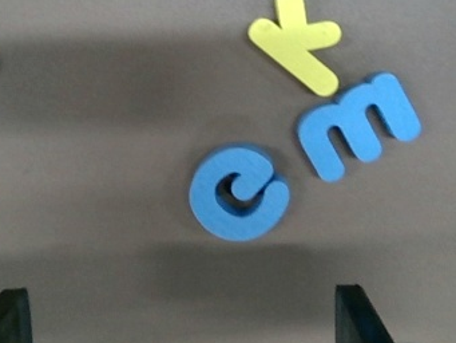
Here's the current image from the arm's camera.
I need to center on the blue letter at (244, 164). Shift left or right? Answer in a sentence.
To grasp the blue letter at (244, 164), the jaws have to slide right.
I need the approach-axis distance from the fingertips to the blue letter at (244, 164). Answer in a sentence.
Along the gripper's pointing direction, the blue letter at (244, 164) lies ahead of the fingertips by 0.010 metres.
